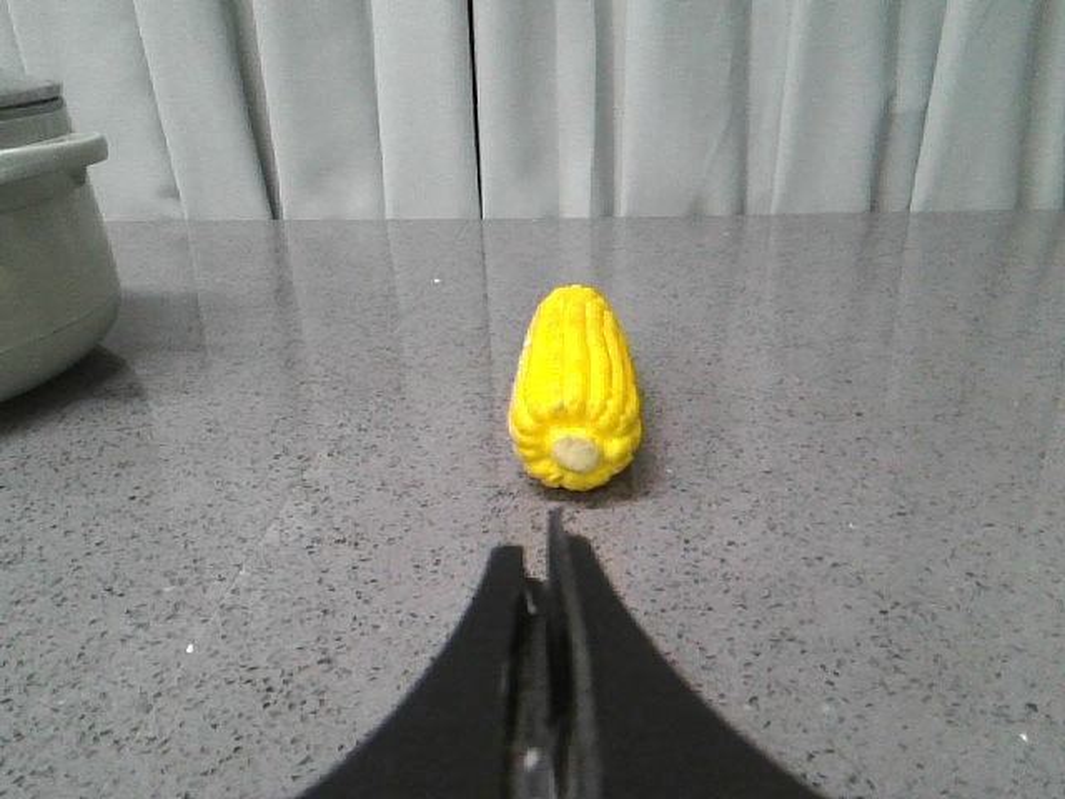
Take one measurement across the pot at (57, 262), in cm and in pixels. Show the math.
Actual size ≈ 14.1 cm
Opposite edges: (59, 89), (59, 372)
Apparent size = 372 − 89 = 283 px
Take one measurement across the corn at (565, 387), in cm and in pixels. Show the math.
Actual size ≈ 4.8 cm
Opposite edges: (513, 391), (636, 384)
Apparent size = √((636 − 513)² + (391 − 384)²) = 123 px
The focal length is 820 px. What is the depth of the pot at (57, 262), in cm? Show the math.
Depth = focal length × actual size / apparent size = 820 × 14.1 / 283 = 40.9 cm
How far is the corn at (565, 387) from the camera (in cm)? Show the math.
Depth = focal length × actual size / apparent size = 820 × 4.8 / 123 = 32.0 cm
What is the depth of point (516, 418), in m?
0.305
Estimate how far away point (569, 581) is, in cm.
9.8
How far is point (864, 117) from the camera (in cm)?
71.0
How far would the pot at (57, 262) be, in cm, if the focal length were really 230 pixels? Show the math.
Depth = focal length × actual size / apparent size = 230 × 14.1 / 283 = 11.5 cm
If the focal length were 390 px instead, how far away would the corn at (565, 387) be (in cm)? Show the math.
Depth = focal length × actual size / apparent size = 390 × 4.8 / 123 = 15.2 cm
